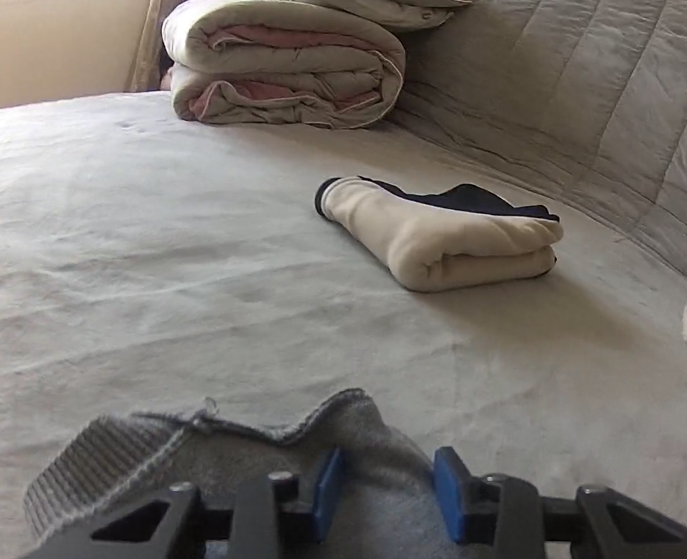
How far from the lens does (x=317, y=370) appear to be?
0.254 m

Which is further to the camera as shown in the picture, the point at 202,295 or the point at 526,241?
the point at 526,241

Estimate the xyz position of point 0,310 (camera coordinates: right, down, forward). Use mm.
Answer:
(-235, 9, 243)

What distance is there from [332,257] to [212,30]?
2.100 feet

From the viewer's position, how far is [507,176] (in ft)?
2.541

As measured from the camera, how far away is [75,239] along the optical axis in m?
0.342

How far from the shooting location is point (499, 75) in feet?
2.843

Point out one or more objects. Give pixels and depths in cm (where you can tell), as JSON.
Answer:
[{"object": "grey knit garment", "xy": [246, 458]}, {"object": "pale bed sheet", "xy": [148, 239], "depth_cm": 36.0}, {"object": "quilted headboard", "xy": [663, 75], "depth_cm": 59.9}, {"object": "folded duvet", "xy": [283, 68], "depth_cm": 85.5}]

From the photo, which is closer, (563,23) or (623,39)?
(623,39)

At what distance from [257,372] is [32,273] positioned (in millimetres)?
204

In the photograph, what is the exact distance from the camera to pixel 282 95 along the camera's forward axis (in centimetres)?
88.3

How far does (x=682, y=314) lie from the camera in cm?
44.7

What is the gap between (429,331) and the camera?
31.0 cm

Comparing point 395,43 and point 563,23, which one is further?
point 395,43

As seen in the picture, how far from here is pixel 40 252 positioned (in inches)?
12.39

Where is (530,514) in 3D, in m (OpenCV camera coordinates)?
(0.037, 0.046, 0.075)

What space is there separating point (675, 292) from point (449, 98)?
0.664 meters

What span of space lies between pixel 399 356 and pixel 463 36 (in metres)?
0.953
